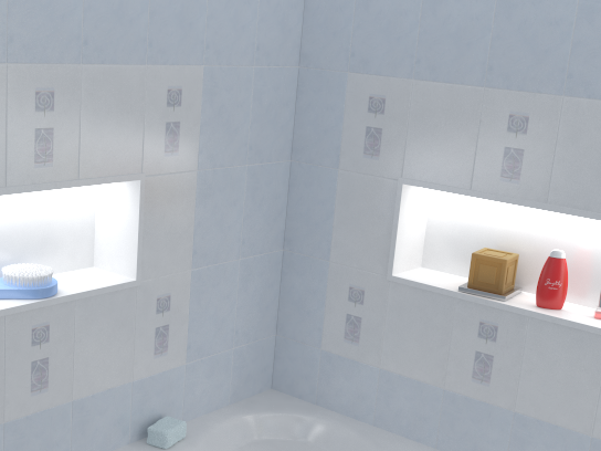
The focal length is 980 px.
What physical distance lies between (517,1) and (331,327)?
4.20ft

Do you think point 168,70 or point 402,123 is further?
point 402,123

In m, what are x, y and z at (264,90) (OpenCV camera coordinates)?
(-0.12, -0.46, 3.38)

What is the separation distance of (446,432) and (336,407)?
0.45 m

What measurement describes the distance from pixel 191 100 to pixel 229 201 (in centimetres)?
41

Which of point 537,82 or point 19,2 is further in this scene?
point 537,82

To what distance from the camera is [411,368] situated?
3.37 metres

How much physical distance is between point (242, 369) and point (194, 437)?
1.31 ft

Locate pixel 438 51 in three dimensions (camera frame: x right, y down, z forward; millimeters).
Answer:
(434, -550, 3186)

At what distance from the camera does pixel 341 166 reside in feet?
11.3

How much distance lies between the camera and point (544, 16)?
297cm

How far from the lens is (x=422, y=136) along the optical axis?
3250 millimetres

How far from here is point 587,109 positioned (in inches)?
115

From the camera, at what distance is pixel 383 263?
3.39 metres

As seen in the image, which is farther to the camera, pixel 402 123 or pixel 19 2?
pixel 402 123

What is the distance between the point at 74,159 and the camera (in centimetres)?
274

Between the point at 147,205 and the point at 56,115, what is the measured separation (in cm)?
47

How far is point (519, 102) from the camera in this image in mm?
3044

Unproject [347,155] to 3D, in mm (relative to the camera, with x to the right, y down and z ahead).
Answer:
(160, -241, 3431)

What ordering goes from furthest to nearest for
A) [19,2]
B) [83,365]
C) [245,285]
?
[245,285] → [83,365] → [19,2]

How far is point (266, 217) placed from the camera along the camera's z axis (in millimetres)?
3525

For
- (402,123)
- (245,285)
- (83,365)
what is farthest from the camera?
(245,285)

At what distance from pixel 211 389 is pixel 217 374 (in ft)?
0.19
